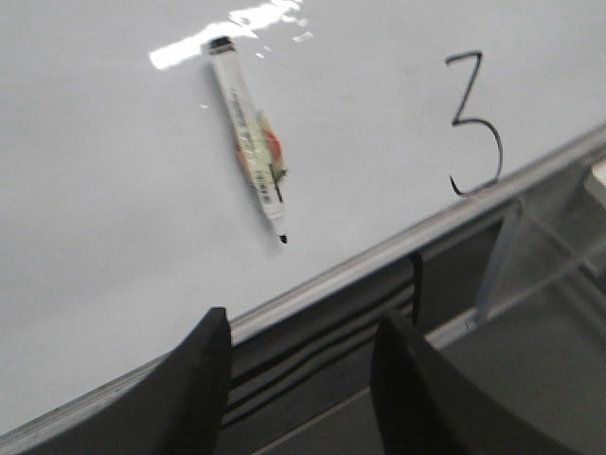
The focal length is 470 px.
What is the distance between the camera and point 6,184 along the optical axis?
27.6 cm

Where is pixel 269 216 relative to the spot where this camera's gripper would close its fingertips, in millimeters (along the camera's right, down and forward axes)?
(-24, -27, 210)

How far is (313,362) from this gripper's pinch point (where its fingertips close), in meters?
0.437

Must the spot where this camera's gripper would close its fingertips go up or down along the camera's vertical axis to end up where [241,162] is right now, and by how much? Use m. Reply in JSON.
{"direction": "up", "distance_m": 0.064}

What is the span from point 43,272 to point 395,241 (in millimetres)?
252

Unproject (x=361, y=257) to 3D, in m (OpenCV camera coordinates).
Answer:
(0.046, 0.039, 0.372)

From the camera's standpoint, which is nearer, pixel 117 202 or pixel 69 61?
pixel 69 61

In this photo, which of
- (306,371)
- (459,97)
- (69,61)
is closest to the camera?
(69,61)

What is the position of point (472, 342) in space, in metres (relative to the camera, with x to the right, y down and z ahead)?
(0.431, 0.342, 1.202)

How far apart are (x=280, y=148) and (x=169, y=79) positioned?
83 millimetres

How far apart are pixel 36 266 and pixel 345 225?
8.27 inches

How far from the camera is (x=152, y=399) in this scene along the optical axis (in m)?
0.073

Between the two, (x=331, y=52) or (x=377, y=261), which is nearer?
(x=331, y=52)

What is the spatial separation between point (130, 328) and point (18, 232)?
0.094 meters

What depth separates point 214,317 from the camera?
0.106 m

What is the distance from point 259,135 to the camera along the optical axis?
0.311m

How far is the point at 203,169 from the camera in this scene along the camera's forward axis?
1.016 feet

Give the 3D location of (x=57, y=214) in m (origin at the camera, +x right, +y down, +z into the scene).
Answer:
(-0.151, 0.004, 0.289)

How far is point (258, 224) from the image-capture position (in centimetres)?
33.4

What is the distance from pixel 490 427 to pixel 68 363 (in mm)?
315

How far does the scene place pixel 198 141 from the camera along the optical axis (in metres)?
0.304

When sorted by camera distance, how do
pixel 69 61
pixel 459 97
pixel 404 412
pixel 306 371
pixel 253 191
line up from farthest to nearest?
pixel 306 371, pixel 459 97, pixel 253 191, pixel 69 61, pixel 404 412

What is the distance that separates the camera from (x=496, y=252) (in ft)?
1.995

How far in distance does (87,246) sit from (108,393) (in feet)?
0.357

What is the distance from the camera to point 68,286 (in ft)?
0.991

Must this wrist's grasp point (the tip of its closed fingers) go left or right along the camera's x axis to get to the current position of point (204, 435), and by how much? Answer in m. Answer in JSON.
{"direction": "left", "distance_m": 0.018}

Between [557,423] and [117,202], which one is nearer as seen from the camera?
[117,202]
